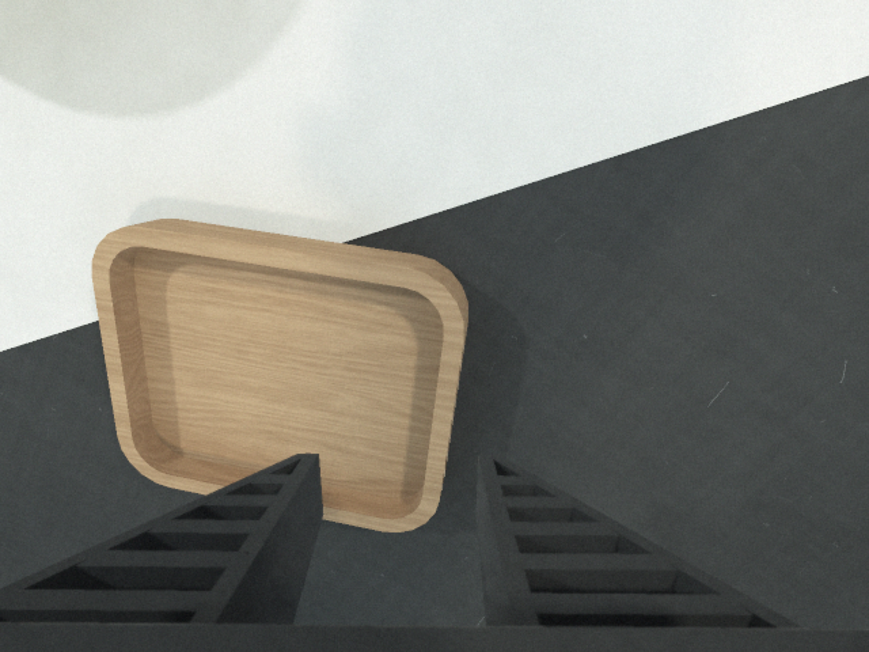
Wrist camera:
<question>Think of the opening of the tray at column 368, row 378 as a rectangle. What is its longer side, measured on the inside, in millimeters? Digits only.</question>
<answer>122</answer>
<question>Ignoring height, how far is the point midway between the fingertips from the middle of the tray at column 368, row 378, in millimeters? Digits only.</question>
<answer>66</answer>
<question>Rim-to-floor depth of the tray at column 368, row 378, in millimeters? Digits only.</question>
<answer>12</answer>
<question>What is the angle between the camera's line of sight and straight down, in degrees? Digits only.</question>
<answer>23</answer>
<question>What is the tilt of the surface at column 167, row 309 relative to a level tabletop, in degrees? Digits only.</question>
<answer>0</answer>
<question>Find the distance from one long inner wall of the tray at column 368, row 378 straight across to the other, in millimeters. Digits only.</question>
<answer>98</answer>
